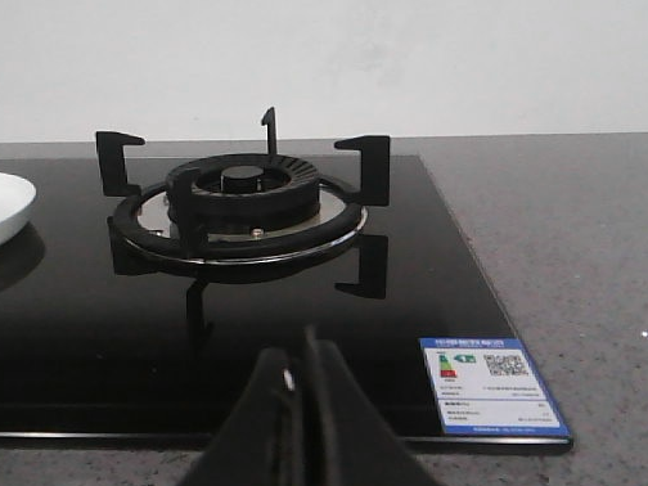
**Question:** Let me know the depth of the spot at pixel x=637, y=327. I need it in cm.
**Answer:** 32.8 centimeters

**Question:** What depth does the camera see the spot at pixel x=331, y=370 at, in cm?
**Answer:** 9.5 centimeters

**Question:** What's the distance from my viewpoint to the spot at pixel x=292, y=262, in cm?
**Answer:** 38.1 centimeters

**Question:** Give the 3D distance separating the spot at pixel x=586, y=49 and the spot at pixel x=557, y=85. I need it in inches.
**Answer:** 1.8 inches

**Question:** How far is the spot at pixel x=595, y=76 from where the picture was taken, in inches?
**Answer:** 27.8 inches

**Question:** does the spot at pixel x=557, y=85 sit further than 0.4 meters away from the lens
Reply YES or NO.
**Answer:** YES

